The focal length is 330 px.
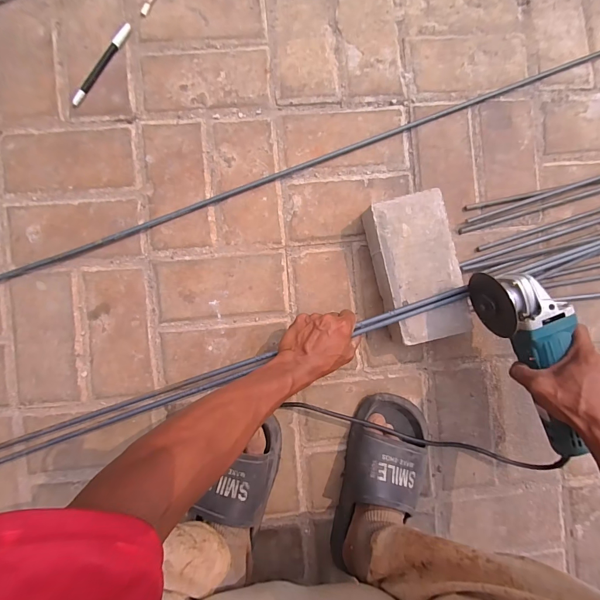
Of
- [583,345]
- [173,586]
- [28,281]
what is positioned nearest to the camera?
[173,586]

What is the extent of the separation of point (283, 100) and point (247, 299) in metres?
0.315

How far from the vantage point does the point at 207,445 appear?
0.259m

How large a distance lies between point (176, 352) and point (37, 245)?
26.2 centimetres

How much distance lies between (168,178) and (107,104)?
145 millimetres

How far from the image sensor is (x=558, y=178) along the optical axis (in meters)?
0.534

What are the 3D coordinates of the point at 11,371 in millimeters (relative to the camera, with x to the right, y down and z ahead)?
(-429, 106, 487)

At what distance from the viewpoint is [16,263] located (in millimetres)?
492

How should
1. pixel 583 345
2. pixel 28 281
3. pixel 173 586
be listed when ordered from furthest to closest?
pixel 28 281, pixel 583 345, pixel 173 586

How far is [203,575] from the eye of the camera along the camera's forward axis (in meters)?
0.346

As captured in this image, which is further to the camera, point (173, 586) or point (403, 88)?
point (403, 88)

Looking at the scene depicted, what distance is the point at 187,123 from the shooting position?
50.2 centimetres

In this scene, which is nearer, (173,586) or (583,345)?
(173,586)

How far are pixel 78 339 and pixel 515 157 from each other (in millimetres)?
741

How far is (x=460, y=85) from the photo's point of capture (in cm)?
52.5

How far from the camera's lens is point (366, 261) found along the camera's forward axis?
51.6 centimetres

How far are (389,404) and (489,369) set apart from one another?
0.571 ft

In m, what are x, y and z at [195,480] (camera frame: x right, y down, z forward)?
(-0.077, 0.134, 0.242)

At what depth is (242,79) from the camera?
1.659 ft

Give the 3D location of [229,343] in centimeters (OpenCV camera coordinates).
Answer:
(-10.9, 6.7, 50.6)

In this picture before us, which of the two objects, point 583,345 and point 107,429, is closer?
point 583,345

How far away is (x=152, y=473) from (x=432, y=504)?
477 millimetres

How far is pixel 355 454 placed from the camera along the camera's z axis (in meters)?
0.482
